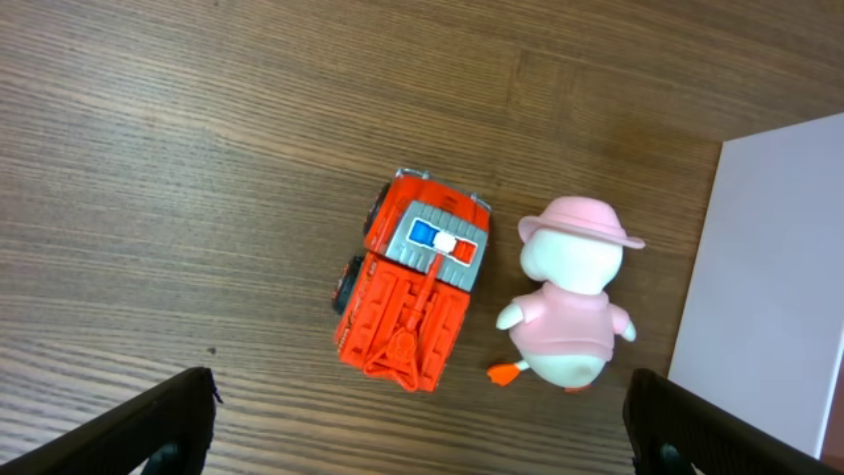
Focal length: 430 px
Operator: Tell me the gap between the fingertips and the pink toy. In centimetres, please. Return JSON.
Robot: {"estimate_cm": 14.5}
